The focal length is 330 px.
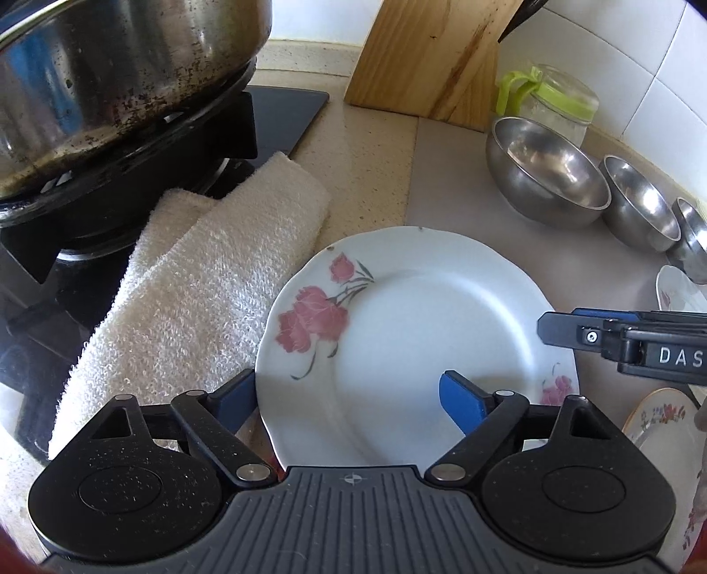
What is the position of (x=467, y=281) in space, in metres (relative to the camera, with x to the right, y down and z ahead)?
(0.065, -0.009, 0.180)

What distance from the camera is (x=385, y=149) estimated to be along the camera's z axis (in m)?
0.275

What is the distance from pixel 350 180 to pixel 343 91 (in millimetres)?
169

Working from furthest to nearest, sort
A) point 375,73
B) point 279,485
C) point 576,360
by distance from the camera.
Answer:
point 375,73 → point 576,360 → point 279,485

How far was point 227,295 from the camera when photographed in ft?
0.551

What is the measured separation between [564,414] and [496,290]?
0.111 meters

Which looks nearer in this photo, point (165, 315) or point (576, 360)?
point (165, 315)

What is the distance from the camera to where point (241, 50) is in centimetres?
13.9

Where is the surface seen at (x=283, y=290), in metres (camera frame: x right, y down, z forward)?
(-0.037, -0.004, 0.172)

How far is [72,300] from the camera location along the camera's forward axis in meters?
0.165

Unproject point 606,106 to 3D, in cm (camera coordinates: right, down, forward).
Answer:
(34.6, -26.2, 29.1)

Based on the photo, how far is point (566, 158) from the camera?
241 millimetres

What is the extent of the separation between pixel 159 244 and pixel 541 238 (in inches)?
11.00

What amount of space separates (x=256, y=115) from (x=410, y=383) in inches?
11.17

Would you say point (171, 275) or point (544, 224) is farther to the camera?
point (544, 224)

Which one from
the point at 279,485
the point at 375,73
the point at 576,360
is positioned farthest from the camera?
the point at 375,73

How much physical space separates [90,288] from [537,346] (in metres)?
0.290

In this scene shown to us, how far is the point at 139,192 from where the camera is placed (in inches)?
6.72

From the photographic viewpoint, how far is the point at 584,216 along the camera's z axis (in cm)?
20.0

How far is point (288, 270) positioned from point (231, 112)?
0.119 m

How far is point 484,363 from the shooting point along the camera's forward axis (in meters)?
0.162

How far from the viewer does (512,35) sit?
0.265 meters

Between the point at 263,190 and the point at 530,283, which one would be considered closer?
the point at 530,283
